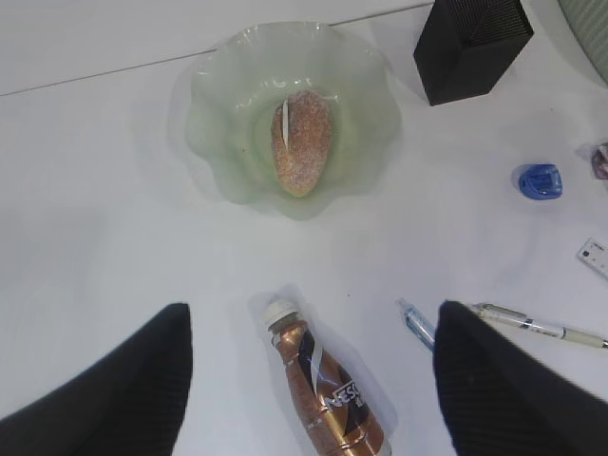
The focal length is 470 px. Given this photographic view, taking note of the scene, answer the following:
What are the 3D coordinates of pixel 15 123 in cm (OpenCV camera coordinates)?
(-32.1, -9.9, 52.4)

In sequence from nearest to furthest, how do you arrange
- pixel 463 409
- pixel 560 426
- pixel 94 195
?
pixel 560 426 → pixel 463 409 → pixel 94 195

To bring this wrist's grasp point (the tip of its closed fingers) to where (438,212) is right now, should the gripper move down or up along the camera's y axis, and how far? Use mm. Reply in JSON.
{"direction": "up", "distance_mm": 31}

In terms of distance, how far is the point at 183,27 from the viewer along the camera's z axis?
1.847ft

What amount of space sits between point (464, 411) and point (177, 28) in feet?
1.842

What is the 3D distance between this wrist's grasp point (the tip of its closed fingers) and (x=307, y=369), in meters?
0.307

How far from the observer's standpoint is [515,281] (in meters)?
0.483

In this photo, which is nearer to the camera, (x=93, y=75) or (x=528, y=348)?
(x=528, y=348)

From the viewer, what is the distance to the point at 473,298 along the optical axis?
1.564 ft

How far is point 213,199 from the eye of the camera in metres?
0.502

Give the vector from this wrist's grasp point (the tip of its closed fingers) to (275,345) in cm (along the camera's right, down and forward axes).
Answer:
(-2.9, 9.1, 31.1)

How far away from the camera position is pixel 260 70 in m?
0.520

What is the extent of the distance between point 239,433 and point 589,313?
0.365 metres

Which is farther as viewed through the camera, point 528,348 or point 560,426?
point 528,348

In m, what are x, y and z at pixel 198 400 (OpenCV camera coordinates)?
(-0.101, 0.178, 0.445)

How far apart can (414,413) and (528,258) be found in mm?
197

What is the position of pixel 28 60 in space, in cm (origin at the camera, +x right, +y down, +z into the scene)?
(-32.1, -17.6, 54.7)

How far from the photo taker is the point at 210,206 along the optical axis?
50.0 cm

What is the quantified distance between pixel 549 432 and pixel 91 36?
61.5 centimetres

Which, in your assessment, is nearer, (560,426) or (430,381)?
(560,426)

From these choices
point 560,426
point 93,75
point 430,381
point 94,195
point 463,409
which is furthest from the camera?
point 93,75

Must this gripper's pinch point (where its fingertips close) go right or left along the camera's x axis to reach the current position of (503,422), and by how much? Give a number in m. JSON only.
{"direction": "right", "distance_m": 0.033}

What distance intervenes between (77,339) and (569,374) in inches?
18.89

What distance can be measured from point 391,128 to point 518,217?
169 millimetres

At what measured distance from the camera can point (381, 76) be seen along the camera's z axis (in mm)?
488

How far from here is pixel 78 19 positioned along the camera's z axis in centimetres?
56.3

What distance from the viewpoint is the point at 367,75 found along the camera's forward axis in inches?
19.65
